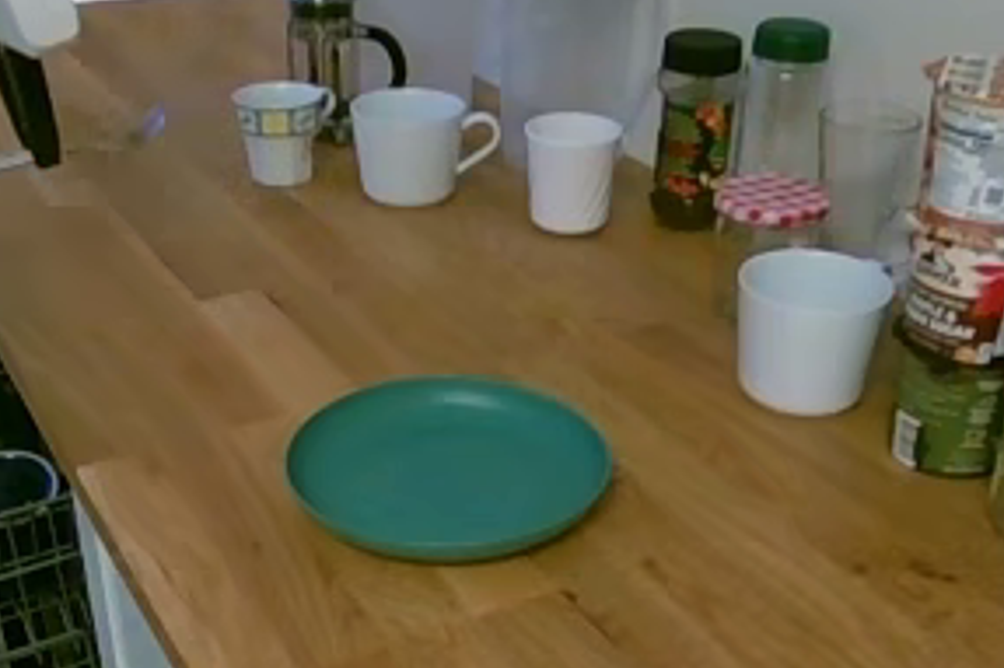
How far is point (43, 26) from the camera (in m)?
0.863
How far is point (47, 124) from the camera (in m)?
0.979
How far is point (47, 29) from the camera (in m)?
0.865
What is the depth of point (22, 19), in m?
0.855
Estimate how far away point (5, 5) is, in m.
0.846
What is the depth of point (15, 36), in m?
0.858
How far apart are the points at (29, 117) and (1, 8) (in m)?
0.128
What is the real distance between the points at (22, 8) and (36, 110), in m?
0.123
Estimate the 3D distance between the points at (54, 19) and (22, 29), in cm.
2.1
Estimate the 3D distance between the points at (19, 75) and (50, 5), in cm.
9.9
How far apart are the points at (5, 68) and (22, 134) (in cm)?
5.4
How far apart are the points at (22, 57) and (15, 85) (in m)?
0.020
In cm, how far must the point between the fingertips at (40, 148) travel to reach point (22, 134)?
2.2
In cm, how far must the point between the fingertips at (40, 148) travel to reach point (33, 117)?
3.2
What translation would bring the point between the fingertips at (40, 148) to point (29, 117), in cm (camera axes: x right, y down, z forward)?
0.1, -1.5, -3.0
